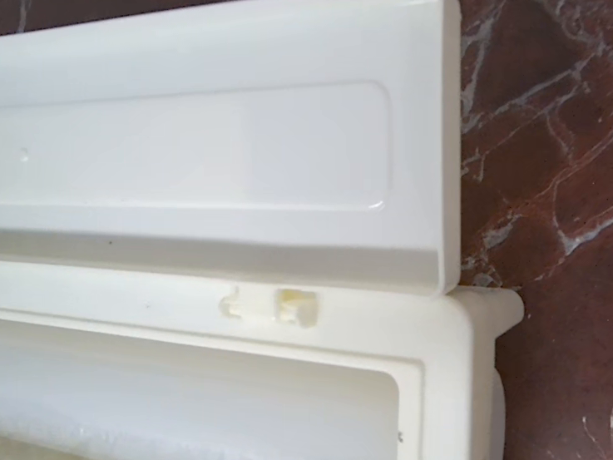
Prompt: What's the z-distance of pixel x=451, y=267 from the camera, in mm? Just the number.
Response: 141

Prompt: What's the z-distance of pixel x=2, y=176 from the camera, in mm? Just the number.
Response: 247

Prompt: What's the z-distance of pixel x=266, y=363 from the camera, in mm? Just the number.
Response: 179

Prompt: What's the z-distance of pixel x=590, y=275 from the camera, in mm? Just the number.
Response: 187

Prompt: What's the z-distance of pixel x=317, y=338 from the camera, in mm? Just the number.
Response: 166

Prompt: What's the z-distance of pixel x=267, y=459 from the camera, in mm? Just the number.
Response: 182

